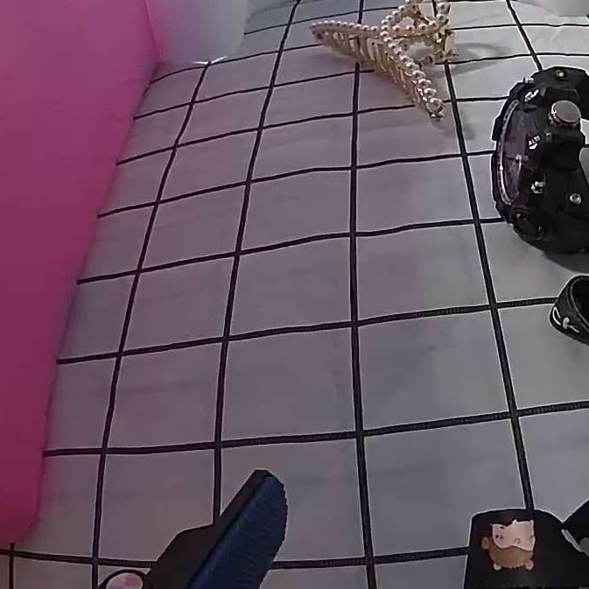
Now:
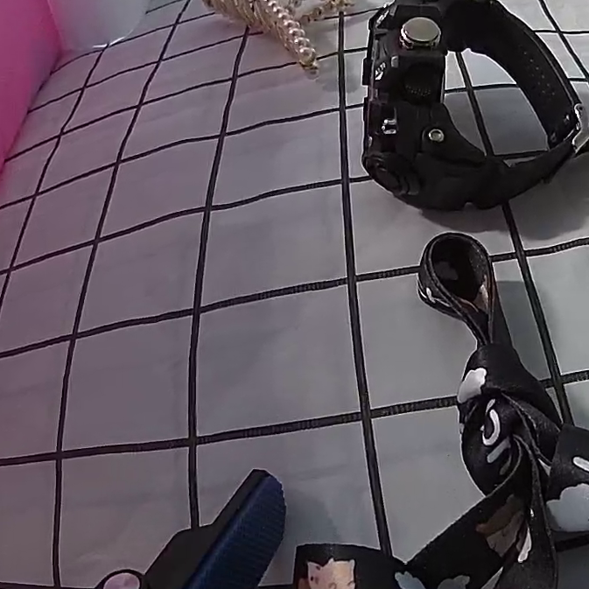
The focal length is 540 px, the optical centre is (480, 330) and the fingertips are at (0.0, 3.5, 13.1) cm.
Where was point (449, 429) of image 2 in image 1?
[580, 426]
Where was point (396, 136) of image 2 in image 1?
[543, 196]
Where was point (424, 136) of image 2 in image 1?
[566, 198]
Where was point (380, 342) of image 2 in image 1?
[520, 358]
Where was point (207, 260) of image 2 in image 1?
[359, 281]
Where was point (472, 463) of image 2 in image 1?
out of view
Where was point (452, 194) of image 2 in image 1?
[578, 243]
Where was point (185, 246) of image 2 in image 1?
[335, 267]
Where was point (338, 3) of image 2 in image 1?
[447, 52]
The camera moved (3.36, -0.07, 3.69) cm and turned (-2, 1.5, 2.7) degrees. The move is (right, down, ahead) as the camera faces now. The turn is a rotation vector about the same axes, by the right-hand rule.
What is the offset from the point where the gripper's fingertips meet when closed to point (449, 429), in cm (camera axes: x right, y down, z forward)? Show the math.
Match in image 1: (580, 426)
Lens distortion: small
Without the rotation = (580, 426) rotated by (2, -1.5, -2.7) degrees = (569, 402)
Shift in x = 569 - 449 = 120 px
Pixels from centre = 569 - 480 = 89 px
Depth = (focal length * move right - pixels from centre * move ahead) / shift = (540 * 3.36 - 89 * 3.69) / 120 = (1814.4 - 328.41) / 120 = 1485.99 / 120 = 12.4 cm
Right of the camera = (x - centre x) * depth / focal length = (449 - 480) * 12.4 / 540 = -0.7 cm
Down from the camera = (y - centre y) * depth / focal length = (429 - 330) * 12.4 / 540 = 2.3 cm
Offset = (right, down, depth) - fingertips = (-0.7, 2.3, 12.4) - (0.0, 3.5, 13.1) = (-0.7, -1.2, -0.7) cm
Between the fingers? maybe
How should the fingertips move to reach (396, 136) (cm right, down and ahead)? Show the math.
Match in image 1: (543, 196)
Lens distortion: small
Without the rotation = (543, 196) rotated by (2, -1.5, -2.7) degrees = (522, 174)
Shift in x = 522 - 396 = 126 px
Pixels from centre = 522 - 480 = 42 px
Depth = (focal length * move right - pixels from centre * move ahead) / shift = (540 * 3.36 - 42 * 3.69) / 126 = (1814.4 - 154.98) / 126 = 1659.42 / 126 = 13.2 cm
Right of the camera ≈ -2.2 cm
Down from the camera ≈ -5.0 cm
Offset = (right, down, depth) - fingertips = (-2.2, -5.0, 13.2) - (0.0, 3.5, 13.1) = (-2.2, -8.5, 0.1) cm
Between the fingers? no
